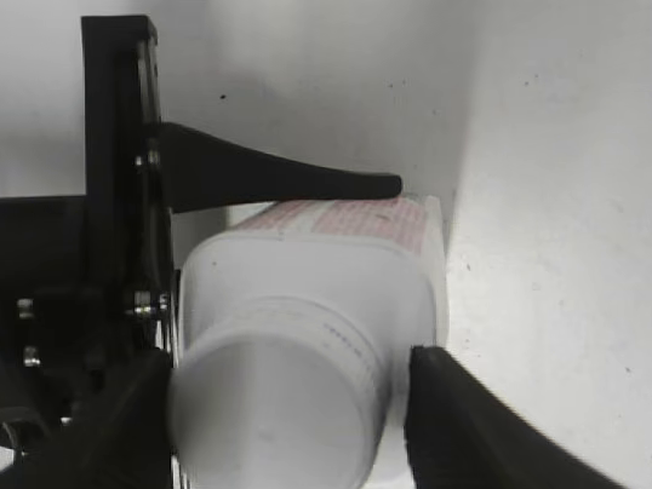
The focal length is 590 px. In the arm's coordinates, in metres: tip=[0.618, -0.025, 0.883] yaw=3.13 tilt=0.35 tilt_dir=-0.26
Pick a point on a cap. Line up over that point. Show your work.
Cap: pixel (278, 418)
Where the gripper would land: (293, 392)
Offset right in the image: about 0.006 m (measured in the arm's xy plane; from this camera angle, the point appears left of the landing spot)
Offset up in the image: about 0.011 m (measured in the arm's xy plane; from this camera angle, the point appears below the landing spot)
Image right, in the arm's axes = (cos(yaw), sin(yaw)) = (cos(3.13), sin(3.13)) = (-1.000, 0.012)
Image up, in the arm's axes = (-sin(yaw), cos(yaw)) = (-0.012, -1.000)
Move = offset right * image right + offset up * image up = 0.006 * (-1.000, 0.012) + 0.011 * (-0.012, -1.000) = (-0.006, -0.011) m
Target = tip + move = (0.618, -0.025) + (-0.006, -0.011) = (0.612, -0.036) m
Distance to move = sqrt((-0.006)^2 + (-0.011)^2) = 0.013 m
Lined up already (within 0.02 m)? 0.013 < 0.02, so yes
